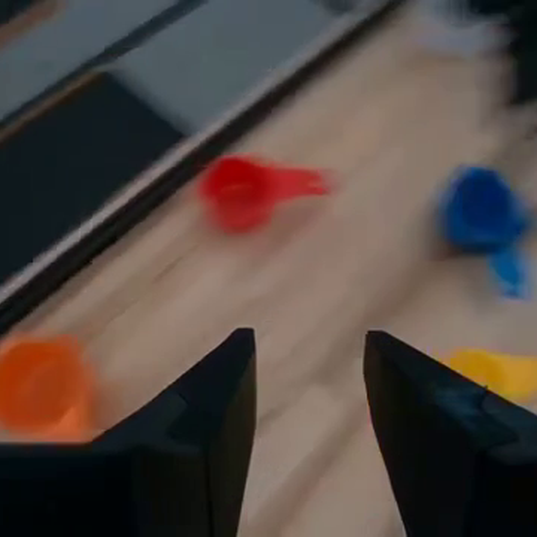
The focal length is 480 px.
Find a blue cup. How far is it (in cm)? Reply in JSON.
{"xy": [485, 221], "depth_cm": 52.4}
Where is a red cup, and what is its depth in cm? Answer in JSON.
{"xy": [246, 185], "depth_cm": 53.4}
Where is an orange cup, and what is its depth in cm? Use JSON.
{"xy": [38, 375], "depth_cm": 46.1}
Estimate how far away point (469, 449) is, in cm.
6.4
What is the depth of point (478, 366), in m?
0.457
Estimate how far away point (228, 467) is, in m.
0.074
